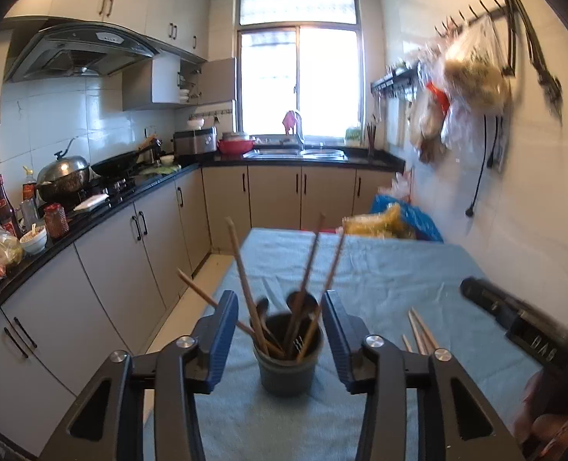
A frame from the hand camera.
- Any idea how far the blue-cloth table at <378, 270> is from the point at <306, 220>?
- 1.17 m.
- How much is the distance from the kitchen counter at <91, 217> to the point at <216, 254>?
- 1.26 m.
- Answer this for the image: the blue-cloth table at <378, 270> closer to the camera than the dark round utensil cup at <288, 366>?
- No.
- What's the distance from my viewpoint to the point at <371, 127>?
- 1.74 m.
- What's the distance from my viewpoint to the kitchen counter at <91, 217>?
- 0.69 m.
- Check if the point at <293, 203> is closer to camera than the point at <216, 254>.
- Yes.
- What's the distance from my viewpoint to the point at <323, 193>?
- 1.58 m.
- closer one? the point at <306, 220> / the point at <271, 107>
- The point at <306, 220>.
